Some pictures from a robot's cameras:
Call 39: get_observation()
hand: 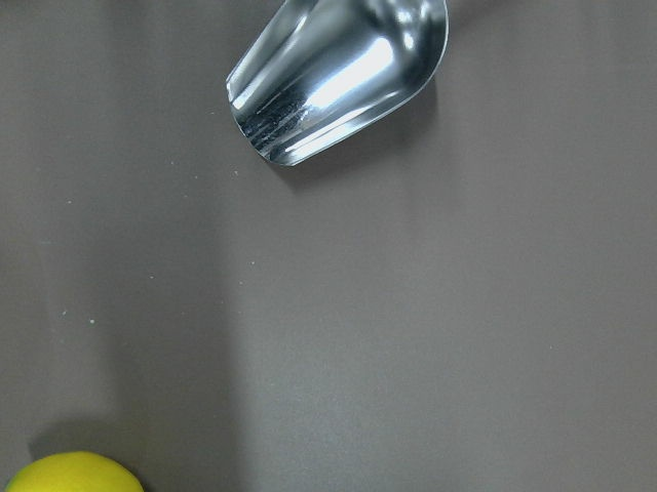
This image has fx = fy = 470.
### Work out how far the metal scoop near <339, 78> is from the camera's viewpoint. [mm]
Approximately 300 millimetres

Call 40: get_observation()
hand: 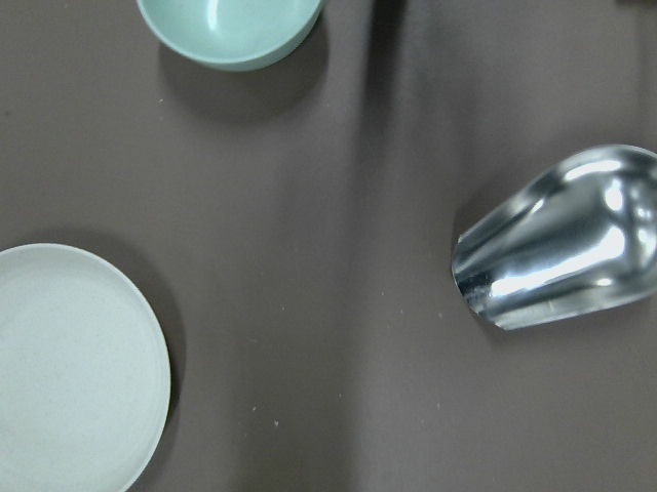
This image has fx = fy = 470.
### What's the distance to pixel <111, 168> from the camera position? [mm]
Approximately 357 millimetres

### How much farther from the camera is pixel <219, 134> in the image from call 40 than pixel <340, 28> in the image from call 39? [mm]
57 millimetres

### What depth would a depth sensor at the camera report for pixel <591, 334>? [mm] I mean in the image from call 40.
Approximately 308 millimetres

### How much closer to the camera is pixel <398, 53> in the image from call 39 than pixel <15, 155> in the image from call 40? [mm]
71 millimetres

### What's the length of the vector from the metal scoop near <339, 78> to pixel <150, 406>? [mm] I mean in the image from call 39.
Approximately 257 millimetres

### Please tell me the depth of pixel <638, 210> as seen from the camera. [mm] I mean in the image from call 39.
Approximately 331 millimetres

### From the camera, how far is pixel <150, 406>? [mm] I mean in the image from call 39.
Approximately 332 millimetres

